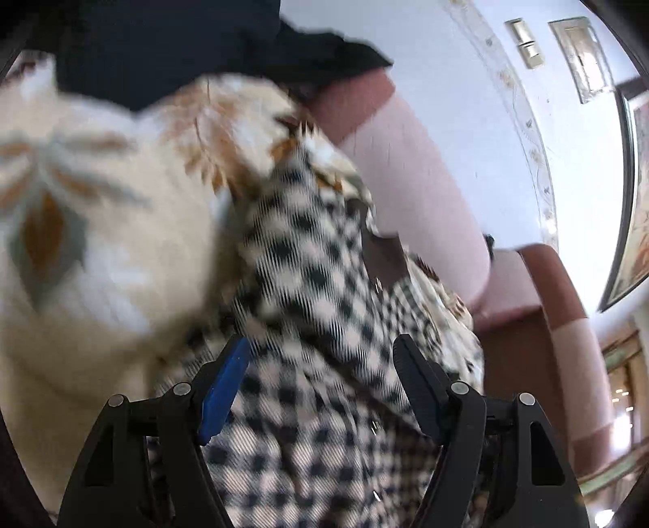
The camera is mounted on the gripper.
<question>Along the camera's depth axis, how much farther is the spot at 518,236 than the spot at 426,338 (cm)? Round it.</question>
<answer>Approximately 46 cm</answer>
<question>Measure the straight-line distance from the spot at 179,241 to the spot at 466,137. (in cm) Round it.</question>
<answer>Approximately 83 cm</answer>
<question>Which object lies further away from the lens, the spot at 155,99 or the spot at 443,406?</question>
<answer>The spot at 155,99</answer>
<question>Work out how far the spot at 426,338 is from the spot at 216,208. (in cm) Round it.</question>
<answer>Approximately 39 cm</answer>
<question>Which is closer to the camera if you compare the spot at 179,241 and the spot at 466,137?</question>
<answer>The spot at 179,241</answer>
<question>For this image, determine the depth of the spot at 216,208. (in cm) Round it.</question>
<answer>Approximately 19 cm</answer>
